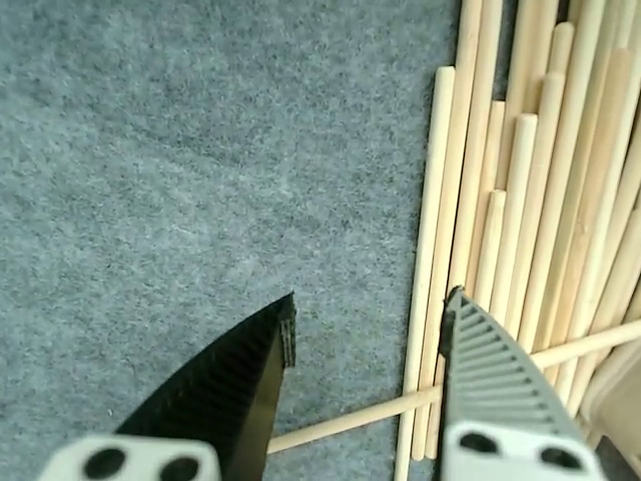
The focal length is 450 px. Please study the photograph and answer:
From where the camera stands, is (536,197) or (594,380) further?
(594,380)

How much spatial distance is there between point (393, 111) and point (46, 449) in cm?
20.4

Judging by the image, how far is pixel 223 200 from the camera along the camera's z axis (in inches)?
6.01

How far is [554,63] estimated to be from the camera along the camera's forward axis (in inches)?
5.10

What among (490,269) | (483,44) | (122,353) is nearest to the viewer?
(483,44)

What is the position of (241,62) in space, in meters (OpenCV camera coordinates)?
(-0.023, -0.053, 0.135)

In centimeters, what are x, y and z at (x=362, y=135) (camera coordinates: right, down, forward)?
(1.3, -3.3, 14.3)

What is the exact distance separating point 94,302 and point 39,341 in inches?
1.22

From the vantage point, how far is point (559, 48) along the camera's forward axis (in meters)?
0.127

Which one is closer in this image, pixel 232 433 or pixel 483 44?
pixel 232 433

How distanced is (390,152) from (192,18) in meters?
0.070

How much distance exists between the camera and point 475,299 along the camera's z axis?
158mm

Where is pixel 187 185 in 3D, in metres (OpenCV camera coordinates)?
(-0.044, -0.018, 0.151)

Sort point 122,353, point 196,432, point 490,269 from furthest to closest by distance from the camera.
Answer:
point 122,353, point 490,269, point 196,432

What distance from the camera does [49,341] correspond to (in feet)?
0.581

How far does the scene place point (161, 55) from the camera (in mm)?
135

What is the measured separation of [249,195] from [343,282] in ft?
0.150

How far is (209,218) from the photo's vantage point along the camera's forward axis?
0.510 feet

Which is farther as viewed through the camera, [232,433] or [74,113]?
[74,113]

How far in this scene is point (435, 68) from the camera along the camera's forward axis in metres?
0.135

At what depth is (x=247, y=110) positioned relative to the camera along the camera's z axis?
0.140m
